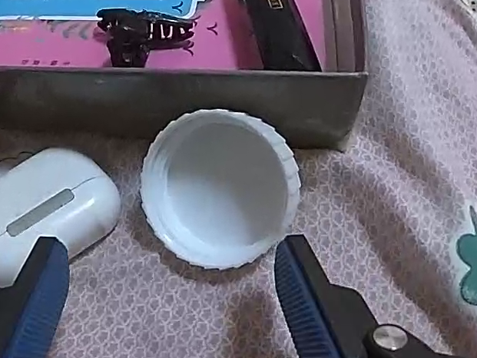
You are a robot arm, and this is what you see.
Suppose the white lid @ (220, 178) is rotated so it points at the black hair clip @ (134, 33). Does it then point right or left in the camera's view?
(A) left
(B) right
A
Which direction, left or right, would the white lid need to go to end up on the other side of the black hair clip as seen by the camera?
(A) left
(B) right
A
